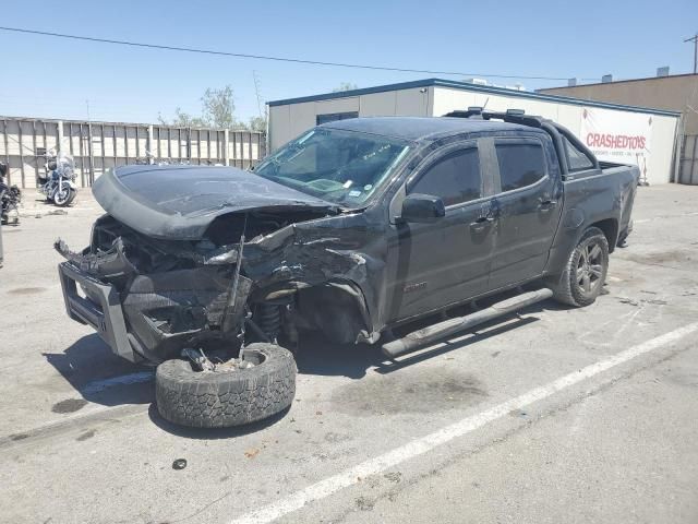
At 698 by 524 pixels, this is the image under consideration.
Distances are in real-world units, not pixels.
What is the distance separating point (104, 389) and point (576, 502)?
10.7 feet

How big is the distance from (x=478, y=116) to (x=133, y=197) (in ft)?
13.1

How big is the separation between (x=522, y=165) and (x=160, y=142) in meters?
20.1

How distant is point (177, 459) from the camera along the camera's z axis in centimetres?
345

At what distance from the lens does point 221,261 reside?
364 centimetres

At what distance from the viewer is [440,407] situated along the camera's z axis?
13.8ft

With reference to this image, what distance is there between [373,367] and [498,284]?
1.42m

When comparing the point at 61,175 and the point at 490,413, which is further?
the point at 61,175

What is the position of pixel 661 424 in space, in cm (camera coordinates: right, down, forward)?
(210, 109, 401)

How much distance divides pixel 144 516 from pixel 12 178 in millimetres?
20752

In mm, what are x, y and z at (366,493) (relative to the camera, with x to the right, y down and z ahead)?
(95, 1218, 3145)

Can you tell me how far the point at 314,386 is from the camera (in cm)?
452

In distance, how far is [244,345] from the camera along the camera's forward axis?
4.24 meters

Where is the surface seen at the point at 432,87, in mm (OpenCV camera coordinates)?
(2756, -5747, 19766)

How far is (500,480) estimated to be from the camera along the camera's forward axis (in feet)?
10.8

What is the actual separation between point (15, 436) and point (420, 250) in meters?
2.98

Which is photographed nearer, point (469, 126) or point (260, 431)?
point (260, 431)

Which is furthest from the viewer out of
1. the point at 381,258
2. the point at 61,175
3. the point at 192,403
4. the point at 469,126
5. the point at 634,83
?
the point at 634,83

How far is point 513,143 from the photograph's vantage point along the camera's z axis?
17.9 ft

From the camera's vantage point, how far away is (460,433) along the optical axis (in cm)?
382

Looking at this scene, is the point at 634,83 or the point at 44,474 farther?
the point at 634,83

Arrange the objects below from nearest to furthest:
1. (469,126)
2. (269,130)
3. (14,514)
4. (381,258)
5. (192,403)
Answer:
(14,514) → (192,403) → (381,258) → (469,126) → (269,130)

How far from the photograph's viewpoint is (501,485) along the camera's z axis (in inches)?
128
